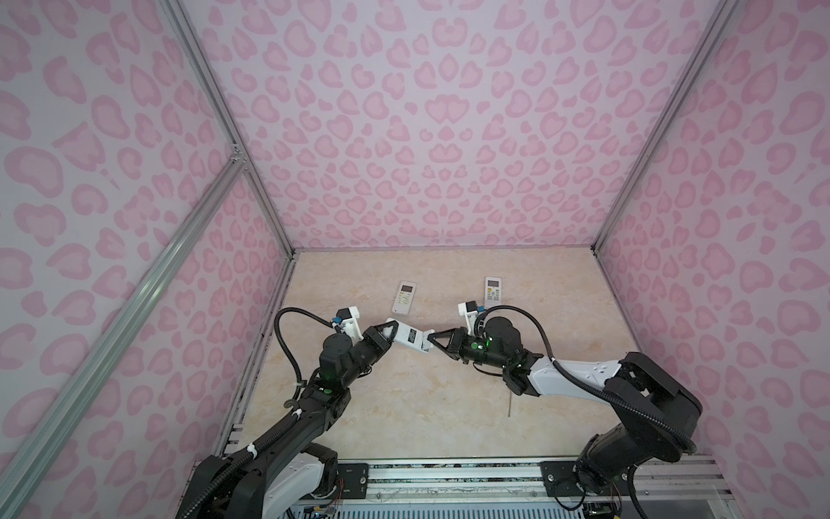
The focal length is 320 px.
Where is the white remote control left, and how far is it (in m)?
(404, 296), 1.068 m
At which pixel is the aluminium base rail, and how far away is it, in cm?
(436, 481), 75.9 cm
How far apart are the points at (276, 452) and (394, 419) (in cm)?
40.6
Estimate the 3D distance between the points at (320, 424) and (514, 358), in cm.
39.8
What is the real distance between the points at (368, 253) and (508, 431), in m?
0.76
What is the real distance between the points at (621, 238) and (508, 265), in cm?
40.1
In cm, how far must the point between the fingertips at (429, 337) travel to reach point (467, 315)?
11.0
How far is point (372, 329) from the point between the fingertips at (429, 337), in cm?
15.5
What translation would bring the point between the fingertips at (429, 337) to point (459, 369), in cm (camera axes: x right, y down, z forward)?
8.8, 11.2, 11.6
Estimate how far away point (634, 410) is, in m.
0.43
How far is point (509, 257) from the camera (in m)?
1.22
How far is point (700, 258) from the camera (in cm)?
82.4
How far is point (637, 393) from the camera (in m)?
0.46
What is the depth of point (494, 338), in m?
0.66
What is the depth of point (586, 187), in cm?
107.3
